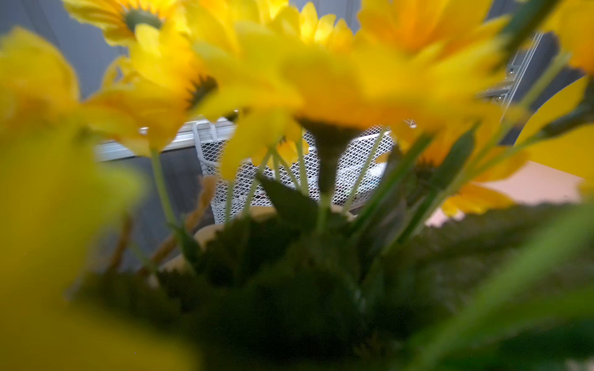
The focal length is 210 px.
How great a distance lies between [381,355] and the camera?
0.207 feet

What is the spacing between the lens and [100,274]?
0.221ft

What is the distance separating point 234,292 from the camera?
0.071 meters

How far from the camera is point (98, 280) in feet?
0.217

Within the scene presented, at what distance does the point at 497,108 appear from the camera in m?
0.068

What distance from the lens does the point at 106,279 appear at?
68mm

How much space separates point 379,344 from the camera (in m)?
0.066

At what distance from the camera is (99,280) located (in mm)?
66
